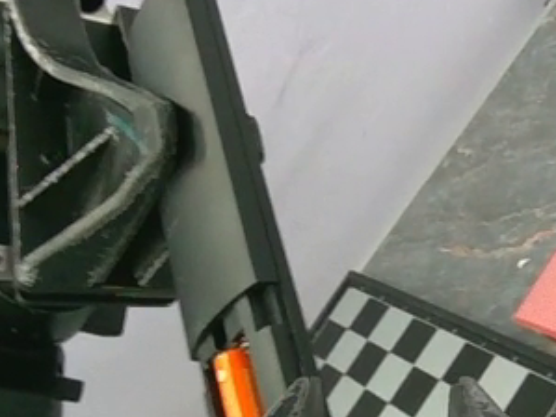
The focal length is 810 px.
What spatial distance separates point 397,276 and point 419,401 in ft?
0.557

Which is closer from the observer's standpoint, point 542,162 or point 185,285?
point 185,285

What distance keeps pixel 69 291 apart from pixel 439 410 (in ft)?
1.244

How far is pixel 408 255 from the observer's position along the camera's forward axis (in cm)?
74.2

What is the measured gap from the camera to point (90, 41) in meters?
0.266

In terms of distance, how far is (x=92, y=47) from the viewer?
281mm

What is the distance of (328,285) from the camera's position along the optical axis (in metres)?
0.859

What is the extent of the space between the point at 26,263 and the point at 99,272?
0.020 meters

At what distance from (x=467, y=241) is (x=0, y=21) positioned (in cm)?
48.8

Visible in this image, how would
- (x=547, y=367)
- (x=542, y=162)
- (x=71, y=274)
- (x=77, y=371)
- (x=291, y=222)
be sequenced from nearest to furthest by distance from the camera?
(x=71, y=274) < (x=547, y=367) < (x=542, y=162) < (x=77, y=371) < (x=291, y=222)

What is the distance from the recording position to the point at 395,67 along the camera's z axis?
84.4 cm

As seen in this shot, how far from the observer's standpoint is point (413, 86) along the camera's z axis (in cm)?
85.6

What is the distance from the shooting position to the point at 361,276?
2.431 feet

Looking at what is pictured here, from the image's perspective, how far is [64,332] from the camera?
34.5cm

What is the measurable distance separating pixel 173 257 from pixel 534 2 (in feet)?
2.595

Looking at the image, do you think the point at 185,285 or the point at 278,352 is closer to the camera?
the point at 278,352

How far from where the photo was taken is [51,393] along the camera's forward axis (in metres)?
0.344

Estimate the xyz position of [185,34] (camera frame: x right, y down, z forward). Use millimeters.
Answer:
(-22, -43, 212)

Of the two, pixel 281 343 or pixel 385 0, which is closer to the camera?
pixel 281 343

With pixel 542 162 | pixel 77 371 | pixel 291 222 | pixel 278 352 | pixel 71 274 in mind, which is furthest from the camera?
pixel 291 222

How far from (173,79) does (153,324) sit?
0.608 meters

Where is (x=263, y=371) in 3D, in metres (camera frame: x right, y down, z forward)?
(-0.003, 0.035, 0.172)

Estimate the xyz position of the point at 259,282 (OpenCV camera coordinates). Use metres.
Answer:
(-0.004, 0.016, 0.177)
